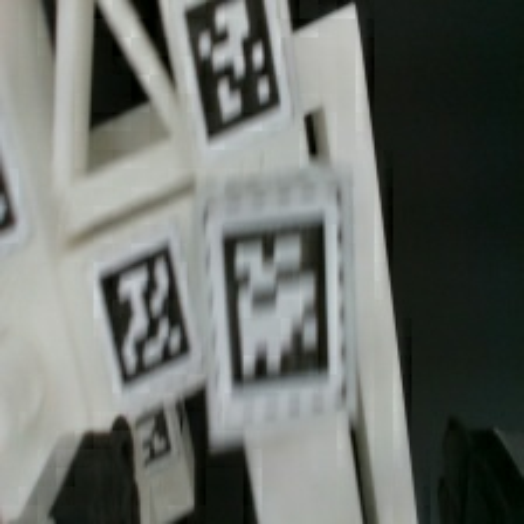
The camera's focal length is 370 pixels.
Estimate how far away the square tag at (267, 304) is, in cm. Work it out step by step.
Physical size ≈ 3.1 cm
Opposite edges: (209, 307), (349, 301)
Apparent size = sqrt((349 - 209)^2 + (307 - 301)^2) = 140 px
Depth = focal length * physical size / apparent size = 370 * 3.1 / 140 = 8.2 cm
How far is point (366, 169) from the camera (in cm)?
17.1
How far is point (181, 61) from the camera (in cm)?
11.1
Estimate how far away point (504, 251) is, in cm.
21.0
